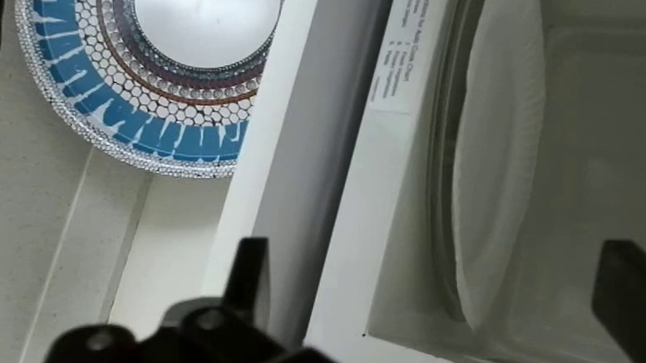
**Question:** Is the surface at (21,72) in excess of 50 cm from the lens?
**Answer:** yep

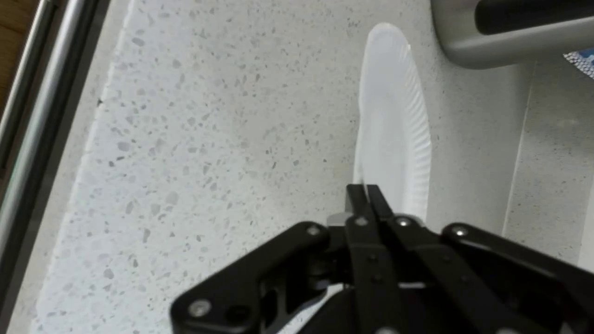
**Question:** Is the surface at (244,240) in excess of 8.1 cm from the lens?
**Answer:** yep

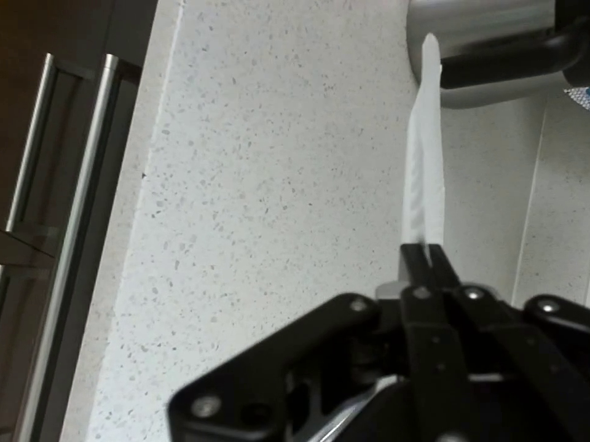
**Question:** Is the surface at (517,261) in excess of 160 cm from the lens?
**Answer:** nope

